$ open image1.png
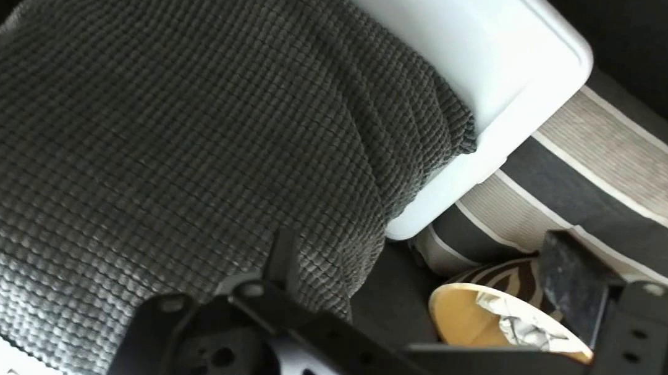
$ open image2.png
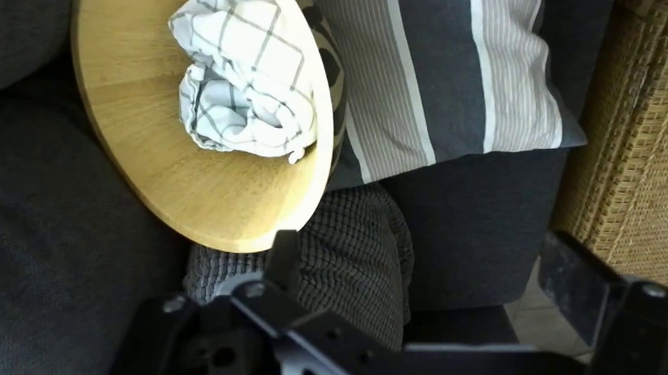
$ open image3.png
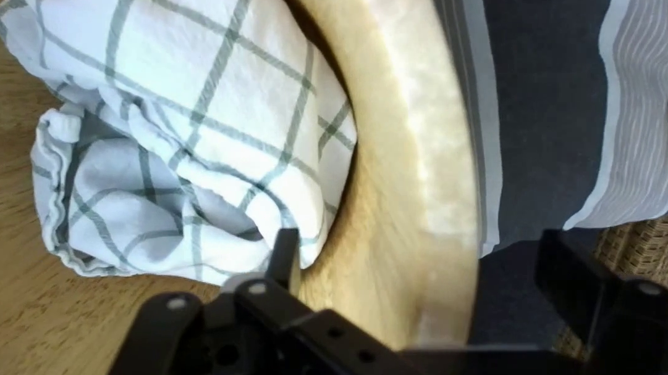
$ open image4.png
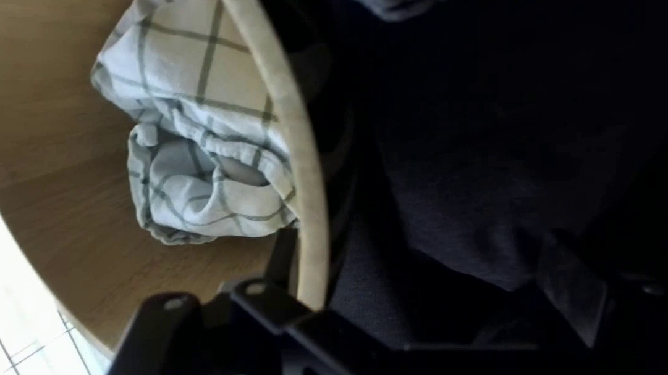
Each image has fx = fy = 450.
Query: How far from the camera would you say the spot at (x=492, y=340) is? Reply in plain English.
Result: The range from the camera to the spot at (x=492, y=340) is 34.2cm.
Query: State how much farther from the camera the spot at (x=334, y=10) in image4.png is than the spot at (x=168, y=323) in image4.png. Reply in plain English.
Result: The depth of the spot at (x=334, y=10) in image4.png exceeds that of the spot at (x=168, y=323) in image4.png by 23.1cm.
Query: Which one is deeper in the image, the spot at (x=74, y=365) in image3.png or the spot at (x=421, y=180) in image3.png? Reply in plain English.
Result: As for the spot at (x=421, y=180) in image3.png and the spot at (x=74, y=365) in image3.png, the farther away is the spot at (x=74, y=365) in image3.png.
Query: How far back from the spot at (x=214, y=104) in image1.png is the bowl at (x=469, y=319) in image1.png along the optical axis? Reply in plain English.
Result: Relative to the camera, the bowl at (x=469, y=319) in image1.png is deeper than the spot at (x=214, y=104) in image1.png by 37.6cm.
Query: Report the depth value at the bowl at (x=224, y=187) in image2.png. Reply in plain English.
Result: The distance from the camera to the bowl at (x=224, y=187) in image2.png is 50.6cm.
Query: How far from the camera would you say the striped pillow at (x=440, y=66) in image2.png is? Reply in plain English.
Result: The striped pillow at (x=440, y=66) in image2.png sits 47.7cm from the camera.
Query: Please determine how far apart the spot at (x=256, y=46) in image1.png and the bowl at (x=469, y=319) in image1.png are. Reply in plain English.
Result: distance from the spot at (x=256, y=46) in image1.png to the bowl at (x=469, y=319) in image1.png is roughly 62.7cm
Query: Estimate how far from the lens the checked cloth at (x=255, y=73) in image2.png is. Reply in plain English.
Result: The checked cloth at (x=255, y=73) in image2.png appears at a camera distance of 44.0cm.
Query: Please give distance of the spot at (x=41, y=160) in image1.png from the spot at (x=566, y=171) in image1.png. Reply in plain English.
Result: The estimated distance from the spot at (x=566, y=171) in image1.png to the spot at (x=41, y=160) in image1.png is 65.3cm.
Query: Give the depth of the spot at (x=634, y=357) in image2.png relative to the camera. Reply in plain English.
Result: From the look of it, the spot at (x=634, y=357) in image2.png is 8.5cm from the camera.
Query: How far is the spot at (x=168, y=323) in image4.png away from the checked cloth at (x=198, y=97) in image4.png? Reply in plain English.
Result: The actual distance between the spot at (x=168, y=323) in image4.png and the checked cloth at (x=198, y=97) in image4.png is close to 19.3cm.
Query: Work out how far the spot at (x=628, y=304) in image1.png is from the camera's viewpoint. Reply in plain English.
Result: Along the camera's viewing axis, the spot at (x=628, y=304) in image1.png is 10.9cm out.
